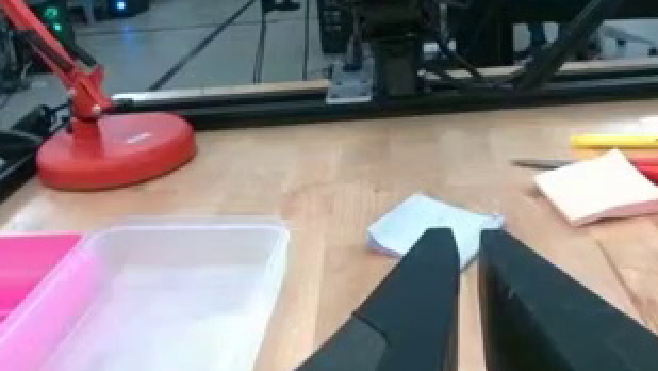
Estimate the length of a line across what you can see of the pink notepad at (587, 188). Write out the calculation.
True size ≈ 7.8 cm
Opposite edges: (546, 195), (647, 179)
Apparent size = √((647 − 546)² + (195 − 179)²) = 102 px
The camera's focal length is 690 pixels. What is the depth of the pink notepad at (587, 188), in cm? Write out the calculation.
Depth = focal length × true size ÷ apparent size = 690 × 7.8 ÷ 102 = 52.8 cm
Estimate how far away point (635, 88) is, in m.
0.761
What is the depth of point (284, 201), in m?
0.574
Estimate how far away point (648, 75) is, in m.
0.804
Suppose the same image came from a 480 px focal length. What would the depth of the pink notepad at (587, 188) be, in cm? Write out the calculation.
Depth = focal length × true size ÷ apparent size = 480 × 7.8 ÷ 102 = 36.7 cm
